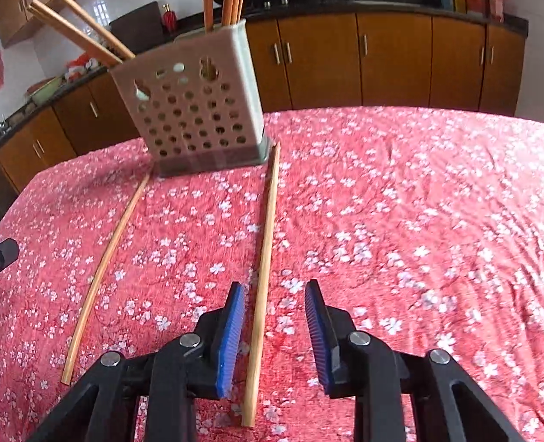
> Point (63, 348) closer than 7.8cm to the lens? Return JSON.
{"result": false}
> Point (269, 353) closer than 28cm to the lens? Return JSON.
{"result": true}
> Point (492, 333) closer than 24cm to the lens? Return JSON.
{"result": true}
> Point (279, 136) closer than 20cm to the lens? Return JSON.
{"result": false}
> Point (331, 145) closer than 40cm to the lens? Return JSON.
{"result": true}
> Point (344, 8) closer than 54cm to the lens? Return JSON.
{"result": false}
